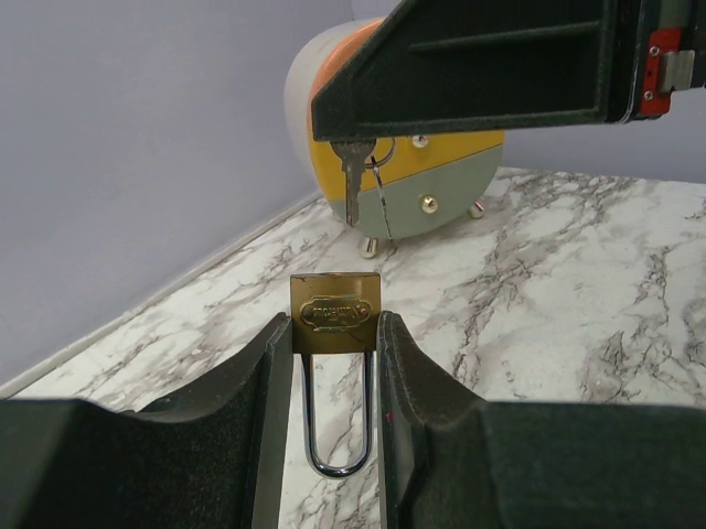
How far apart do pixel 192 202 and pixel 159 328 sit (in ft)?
0.649

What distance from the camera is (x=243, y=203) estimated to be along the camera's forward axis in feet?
2.250

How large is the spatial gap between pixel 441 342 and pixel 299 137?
289mm

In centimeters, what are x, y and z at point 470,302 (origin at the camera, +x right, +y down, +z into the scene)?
(11.4, 3.2, 43.5)

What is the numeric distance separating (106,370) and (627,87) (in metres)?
0.529

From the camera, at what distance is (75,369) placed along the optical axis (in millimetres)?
491

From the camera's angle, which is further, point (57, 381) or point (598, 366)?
point (57, 381)

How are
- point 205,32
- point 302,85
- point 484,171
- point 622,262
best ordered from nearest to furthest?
point 622,262
point 302,85
point 484,171
point 205,32

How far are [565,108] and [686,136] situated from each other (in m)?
0.546

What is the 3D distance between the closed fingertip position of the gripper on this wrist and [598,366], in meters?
0.278

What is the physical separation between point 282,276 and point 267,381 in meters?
0.471

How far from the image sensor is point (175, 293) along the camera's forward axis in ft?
1.906

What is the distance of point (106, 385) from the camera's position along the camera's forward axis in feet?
1.493

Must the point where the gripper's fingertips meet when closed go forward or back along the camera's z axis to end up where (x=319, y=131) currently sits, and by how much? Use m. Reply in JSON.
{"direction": "back", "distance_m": 0.020}

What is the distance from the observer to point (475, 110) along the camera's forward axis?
0.410 feet

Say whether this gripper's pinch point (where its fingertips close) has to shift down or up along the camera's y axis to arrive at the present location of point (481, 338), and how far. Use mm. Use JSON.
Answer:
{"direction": "down", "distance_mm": 43}

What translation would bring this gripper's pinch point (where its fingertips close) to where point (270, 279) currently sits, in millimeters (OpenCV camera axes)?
(-104, -7, 409)

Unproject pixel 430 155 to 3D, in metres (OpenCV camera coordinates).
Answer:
(0.082, -0.128, 0.482)

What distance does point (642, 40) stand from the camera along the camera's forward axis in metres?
0.103

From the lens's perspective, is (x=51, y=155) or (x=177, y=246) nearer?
(x=51, y=155)

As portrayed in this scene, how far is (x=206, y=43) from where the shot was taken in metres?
0.583

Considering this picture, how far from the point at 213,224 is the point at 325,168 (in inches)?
10.85

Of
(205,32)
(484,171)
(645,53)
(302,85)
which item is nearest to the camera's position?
(645,53)

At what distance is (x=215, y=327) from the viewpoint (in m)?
0.496

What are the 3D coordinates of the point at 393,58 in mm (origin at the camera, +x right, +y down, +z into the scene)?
(10, -61, 123)

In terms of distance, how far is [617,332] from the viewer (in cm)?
36.1
